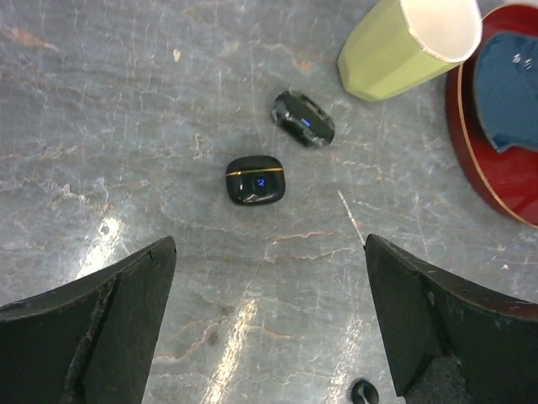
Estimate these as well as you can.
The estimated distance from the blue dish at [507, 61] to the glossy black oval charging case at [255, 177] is 37 centimetres.
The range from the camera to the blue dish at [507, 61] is 41 centimetres.
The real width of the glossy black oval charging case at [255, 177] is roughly 5 centimetres.
